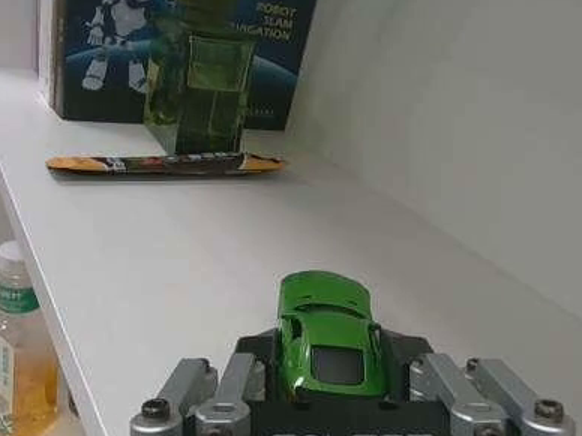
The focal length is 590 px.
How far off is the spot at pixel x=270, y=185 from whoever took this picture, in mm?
395mm.
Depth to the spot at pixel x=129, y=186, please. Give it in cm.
34.8cm.
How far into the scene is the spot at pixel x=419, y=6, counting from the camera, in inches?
14.8in.
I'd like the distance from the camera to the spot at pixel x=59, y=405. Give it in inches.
24.4in.
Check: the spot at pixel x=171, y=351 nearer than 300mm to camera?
Yep.
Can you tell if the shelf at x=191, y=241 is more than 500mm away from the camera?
Nope.
